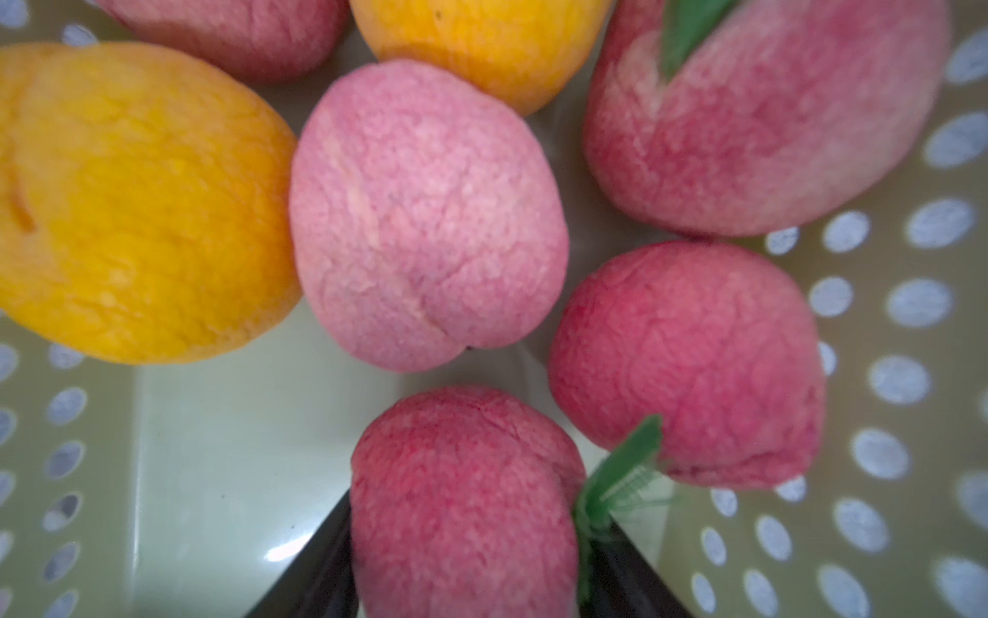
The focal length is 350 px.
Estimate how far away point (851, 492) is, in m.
0.073
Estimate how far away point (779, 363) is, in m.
0.067
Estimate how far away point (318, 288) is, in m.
0.067
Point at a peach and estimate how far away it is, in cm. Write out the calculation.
Location: (684, 340)
Edges: (677, 479), (700, 242)
Size in the image = √((700 - 677)² + (479 - 242)²) = 238 px
Physical size ≈ 5.0 cm
Distance from the camera = focal length × physical size / size in the image = 350 × 5.0 / 238 = 7.4 cm
